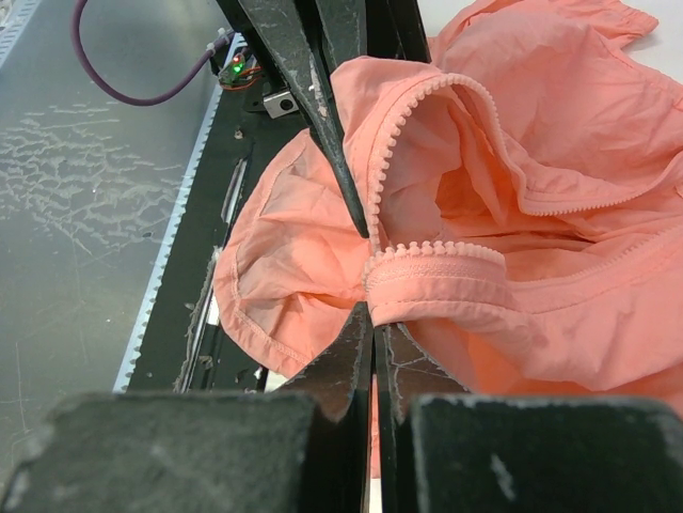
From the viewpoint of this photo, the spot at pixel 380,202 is 0.149 metres away.
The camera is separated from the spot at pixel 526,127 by 0.325 metres.
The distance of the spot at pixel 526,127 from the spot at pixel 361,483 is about 0.322 metres.
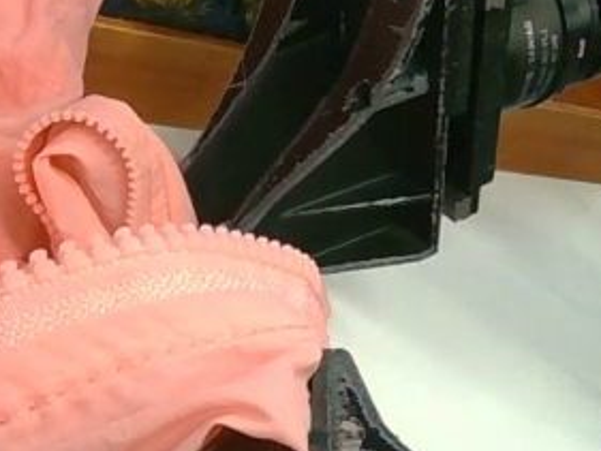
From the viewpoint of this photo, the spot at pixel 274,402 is 0.113 metres away.
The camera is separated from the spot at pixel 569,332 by 0.448 metres.
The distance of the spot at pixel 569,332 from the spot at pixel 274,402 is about 0.363 metres.
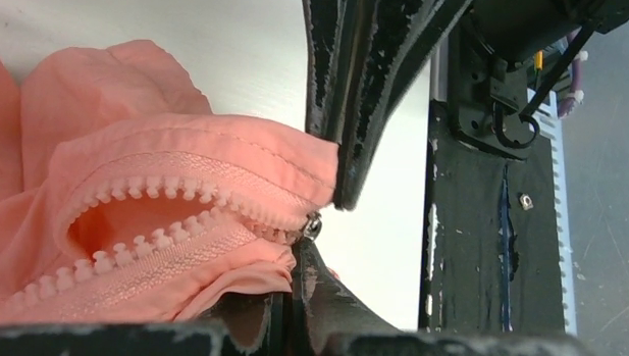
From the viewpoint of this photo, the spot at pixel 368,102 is 0.099 metres away.
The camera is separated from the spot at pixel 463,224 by 0.282 metres.
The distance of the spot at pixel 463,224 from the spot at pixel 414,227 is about 0.039 metres.
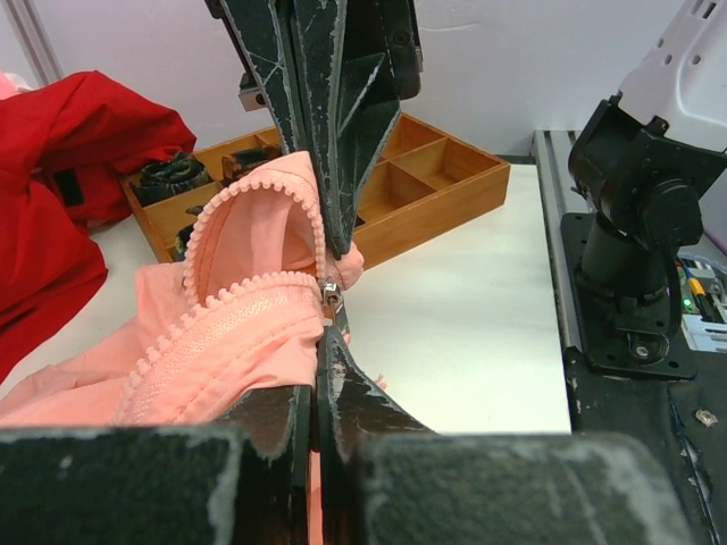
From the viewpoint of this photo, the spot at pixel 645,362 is 0.361 metres away.
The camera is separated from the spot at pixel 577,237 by 0.476 metres.
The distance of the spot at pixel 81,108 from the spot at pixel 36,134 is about 0.047 metres.
